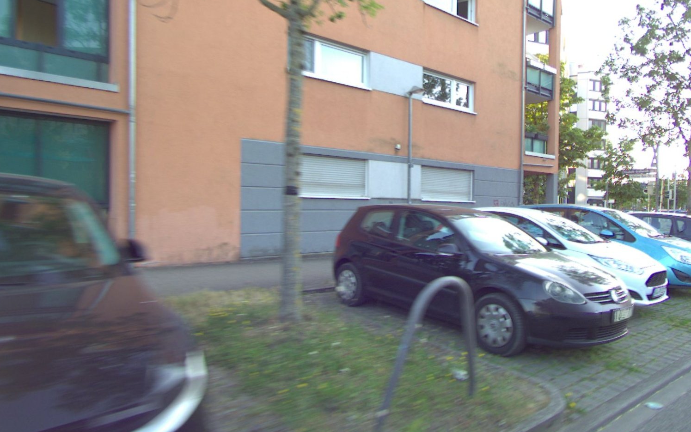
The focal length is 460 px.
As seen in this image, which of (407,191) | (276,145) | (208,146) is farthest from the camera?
(407,191)

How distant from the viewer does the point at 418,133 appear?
13.2 metres

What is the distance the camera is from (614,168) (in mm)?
33503

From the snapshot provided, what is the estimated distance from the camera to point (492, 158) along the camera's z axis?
50.2 ft

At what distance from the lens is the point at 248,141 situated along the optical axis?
1018 cm

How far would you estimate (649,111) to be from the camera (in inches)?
526

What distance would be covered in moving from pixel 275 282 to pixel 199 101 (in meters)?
4.21

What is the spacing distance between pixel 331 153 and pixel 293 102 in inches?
271

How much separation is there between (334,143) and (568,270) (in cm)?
783

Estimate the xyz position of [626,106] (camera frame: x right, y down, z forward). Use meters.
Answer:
(8.91, -3.32, 14.02)

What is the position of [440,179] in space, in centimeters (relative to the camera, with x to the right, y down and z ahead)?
(296, -109, 1405)

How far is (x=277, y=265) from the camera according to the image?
31.4ft

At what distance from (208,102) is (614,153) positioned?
33.5m

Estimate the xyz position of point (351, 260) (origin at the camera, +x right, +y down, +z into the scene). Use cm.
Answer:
(10, 63, 677)

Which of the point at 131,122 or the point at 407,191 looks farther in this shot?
the point at 407,191

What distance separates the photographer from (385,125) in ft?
41.0

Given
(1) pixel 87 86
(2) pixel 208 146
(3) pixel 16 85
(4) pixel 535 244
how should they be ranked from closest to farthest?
(4) pixel 535 244, (3) pixel 16 85, (1) pixel 87 86, (2) pixel 208 146

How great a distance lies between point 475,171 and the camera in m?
14.9

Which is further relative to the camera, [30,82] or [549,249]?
[30,82]

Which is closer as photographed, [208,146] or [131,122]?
[131,122]

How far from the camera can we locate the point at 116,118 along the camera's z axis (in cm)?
869

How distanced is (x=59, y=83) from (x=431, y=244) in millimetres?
6865

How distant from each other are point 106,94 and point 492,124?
454 inches
